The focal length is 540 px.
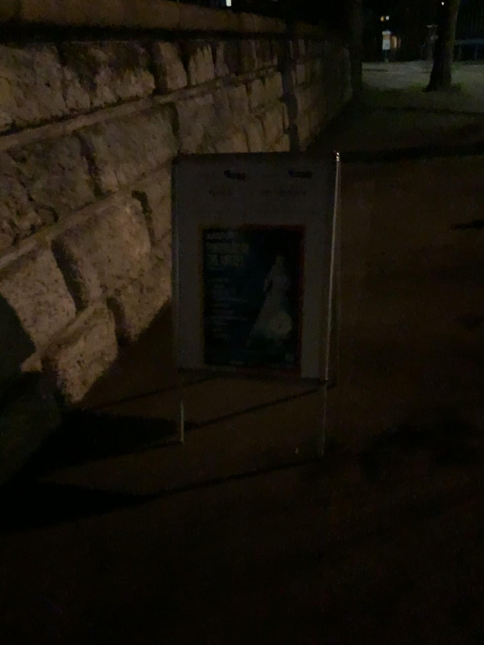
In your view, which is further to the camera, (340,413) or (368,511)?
(340,413)

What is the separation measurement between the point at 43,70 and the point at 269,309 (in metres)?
1.51

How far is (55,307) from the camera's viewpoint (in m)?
2.52

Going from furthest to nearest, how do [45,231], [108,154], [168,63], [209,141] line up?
[209,141] → [168,63] → [108,154] → [45,231]

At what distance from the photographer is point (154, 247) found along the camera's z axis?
3686 mm

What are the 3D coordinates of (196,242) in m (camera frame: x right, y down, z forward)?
(-0.18, -0.29, 2.15)

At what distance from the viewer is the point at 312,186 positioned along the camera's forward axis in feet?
6.56

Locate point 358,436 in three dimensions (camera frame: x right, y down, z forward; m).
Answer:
(0.50, 0.51, 2.31)

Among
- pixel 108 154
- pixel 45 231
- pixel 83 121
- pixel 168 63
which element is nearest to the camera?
pixel 45 231

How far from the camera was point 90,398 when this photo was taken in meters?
2.71

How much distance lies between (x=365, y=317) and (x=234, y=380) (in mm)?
1183

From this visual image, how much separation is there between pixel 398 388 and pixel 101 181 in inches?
75.6

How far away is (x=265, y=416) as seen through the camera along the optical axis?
2.48 metres

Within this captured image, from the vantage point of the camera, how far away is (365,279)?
405cm

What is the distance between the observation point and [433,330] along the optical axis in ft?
10.5

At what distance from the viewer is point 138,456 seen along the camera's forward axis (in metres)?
2.27

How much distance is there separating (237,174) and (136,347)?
1.49 m

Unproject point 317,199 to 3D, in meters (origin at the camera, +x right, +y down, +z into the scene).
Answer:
(0.28, -0.43, 2.00)

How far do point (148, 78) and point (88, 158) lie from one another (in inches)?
40.1

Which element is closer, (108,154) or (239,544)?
(239,544)

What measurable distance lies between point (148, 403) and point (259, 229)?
107cm

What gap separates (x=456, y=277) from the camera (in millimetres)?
3969
